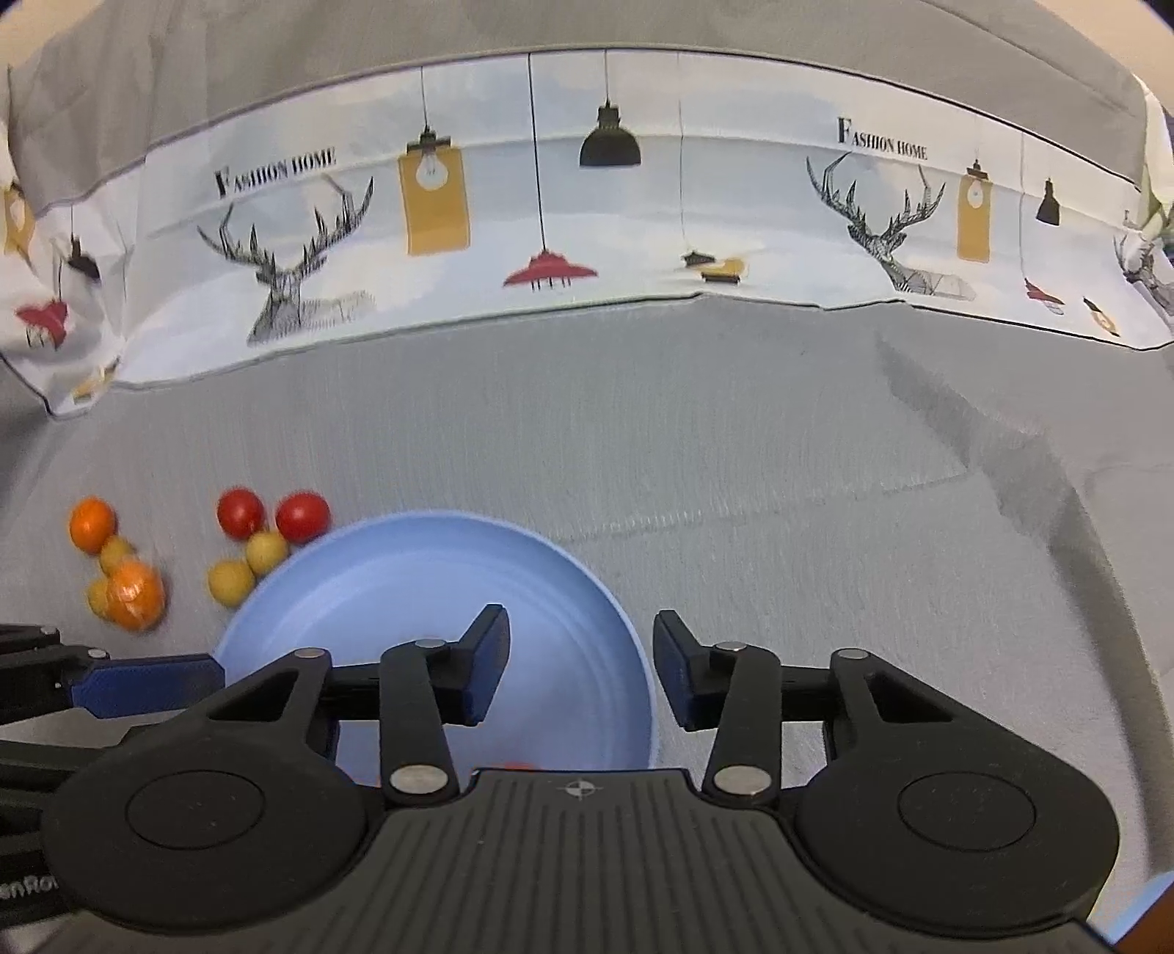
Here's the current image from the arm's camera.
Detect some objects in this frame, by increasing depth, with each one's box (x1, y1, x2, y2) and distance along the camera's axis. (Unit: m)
1. orange cherry tomato: [107, 558, 167, 632], 0.229 m
2. blue plate: [215, 512, 655, 784], 0.232 m
3. small yellow fruit: [207, 560, 255, 608], 0.250 m
4. small yellow fruit: [98, 536, 136, 577], 0.255 m
5. small yellow fruit: [245, 531, 289, 577], 0.266 m
6. red cherry tomato: [275, 491, 331, 545], 0.279 m
7. red cherry tomato: [216, 487, 265, 541], 0.284 m

